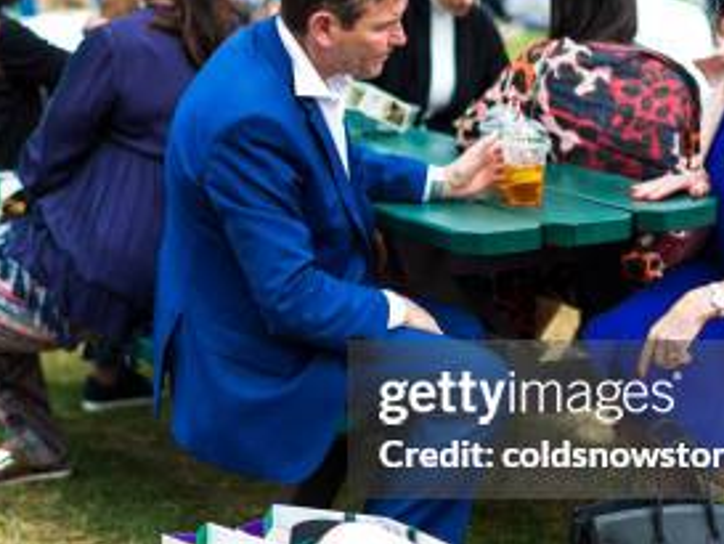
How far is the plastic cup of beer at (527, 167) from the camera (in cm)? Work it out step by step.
Edges: (522, 115), (518, 207)
Real size ~ 21.2 cm
Apparent size = sqrt((522 - 518)**2 + (207 - 115)**2) = 92 px
Focal length ~ 2010 px
Distance from the camera = focal length * real size / apparent size = 2010 * 21.2 / 92 = 463.2 cm
